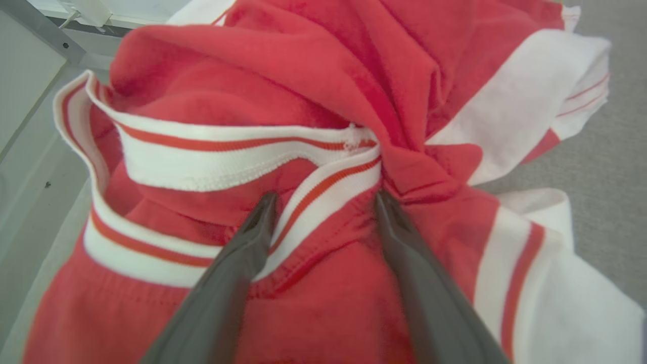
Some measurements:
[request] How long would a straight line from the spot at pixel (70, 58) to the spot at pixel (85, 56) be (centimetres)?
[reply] Close to 3.1 cm.
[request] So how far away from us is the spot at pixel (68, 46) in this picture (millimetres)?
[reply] I'd say 525 mm.
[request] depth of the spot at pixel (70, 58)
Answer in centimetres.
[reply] Around 49.1 cm.
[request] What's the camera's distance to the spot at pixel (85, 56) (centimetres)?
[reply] Approximately 49.9 cm.
